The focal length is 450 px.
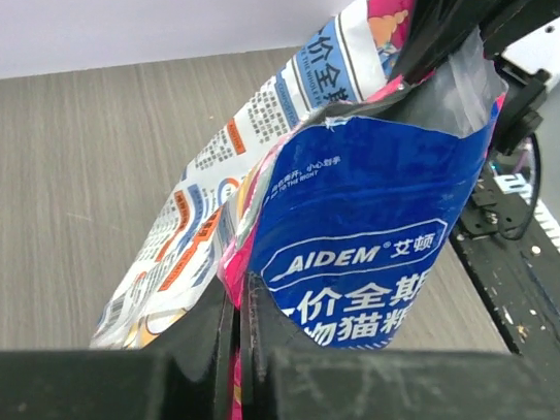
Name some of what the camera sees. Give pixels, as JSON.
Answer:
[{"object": "bag", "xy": [363, 215]}]

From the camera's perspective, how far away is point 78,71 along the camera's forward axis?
1.922ft

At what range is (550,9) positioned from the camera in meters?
0.200

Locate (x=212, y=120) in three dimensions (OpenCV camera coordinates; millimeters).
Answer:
(-86, -114, 567)

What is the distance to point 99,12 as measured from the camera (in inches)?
22.98

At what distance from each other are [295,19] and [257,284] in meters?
0.643

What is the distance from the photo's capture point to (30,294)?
1.340ft

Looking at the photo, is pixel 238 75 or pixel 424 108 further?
pixel 238 75

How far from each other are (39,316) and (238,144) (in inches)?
10.10

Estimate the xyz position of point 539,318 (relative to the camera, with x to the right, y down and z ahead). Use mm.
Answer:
(263, 110, 469)

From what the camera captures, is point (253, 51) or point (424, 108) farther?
point (253, 51)

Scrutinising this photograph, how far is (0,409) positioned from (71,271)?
17.45 inches

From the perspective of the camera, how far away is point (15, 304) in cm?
40.1

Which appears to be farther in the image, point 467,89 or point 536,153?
point 536,153

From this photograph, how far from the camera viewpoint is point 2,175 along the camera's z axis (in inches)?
18.84

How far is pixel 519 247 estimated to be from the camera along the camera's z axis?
51.1cm

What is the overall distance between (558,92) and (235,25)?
47.6 cm

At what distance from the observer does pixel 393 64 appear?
0.251 metres
